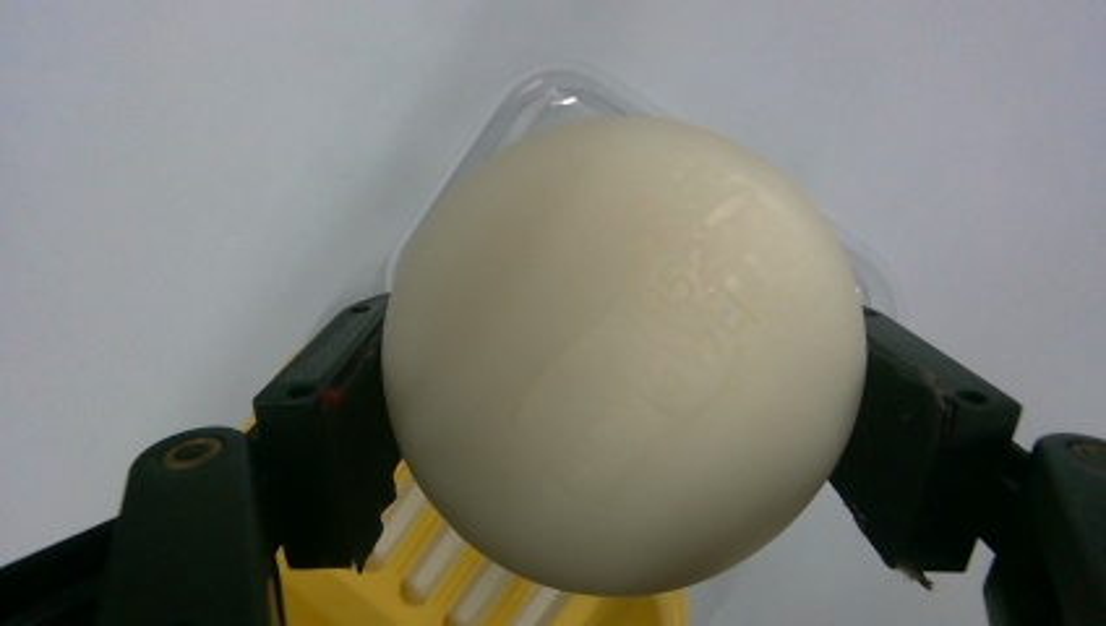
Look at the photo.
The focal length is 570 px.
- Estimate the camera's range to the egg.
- 6.9 cm
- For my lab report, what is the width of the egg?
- 6.6 cm
